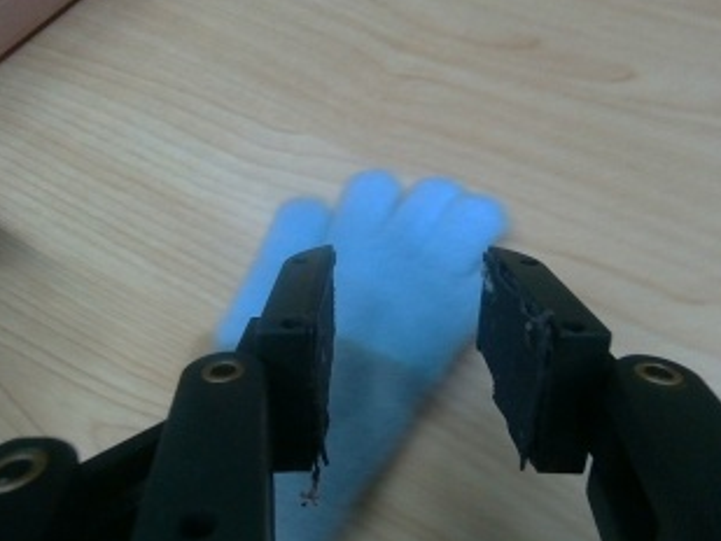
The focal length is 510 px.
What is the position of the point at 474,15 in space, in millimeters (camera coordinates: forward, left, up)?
(237, -54, 120)

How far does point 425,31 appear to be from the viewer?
0.233 m

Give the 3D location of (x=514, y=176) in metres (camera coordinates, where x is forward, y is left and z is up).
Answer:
(0.192, -0.058, 0.036)

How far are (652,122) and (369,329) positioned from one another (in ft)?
0.479

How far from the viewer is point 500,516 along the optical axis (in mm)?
138

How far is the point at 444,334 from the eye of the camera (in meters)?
0.149

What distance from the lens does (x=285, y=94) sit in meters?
0.218

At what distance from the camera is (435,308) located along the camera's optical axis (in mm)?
150

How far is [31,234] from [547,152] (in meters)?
0.200

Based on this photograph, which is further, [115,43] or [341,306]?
[115,43]

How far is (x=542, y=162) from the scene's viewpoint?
0.194 m

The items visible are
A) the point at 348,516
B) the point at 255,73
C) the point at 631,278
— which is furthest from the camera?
the point at 255,73

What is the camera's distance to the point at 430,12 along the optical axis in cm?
23.9

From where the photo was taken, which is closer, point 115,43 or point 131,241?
point 131,241

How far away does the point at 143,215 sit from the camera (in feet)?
0.632

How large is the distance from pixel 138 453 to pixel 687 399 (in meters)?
0.071

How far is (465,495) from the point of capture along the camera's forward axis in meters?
0.141

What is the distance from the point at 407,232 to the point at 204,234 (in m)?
0.075

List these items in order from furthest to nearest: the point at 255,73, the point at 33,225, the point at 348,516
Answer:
the point at 255,73
the point at 33,225
the point at 348,516

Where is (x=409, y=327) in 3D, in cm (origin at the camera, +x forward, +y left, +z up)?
(14.8, -1.4, -1.7)

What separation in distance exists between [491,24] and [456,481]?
0.198 metres

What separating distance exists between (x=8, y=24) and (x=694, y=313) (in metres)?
0.309

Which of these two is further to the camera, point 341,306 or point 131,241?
point 131,241
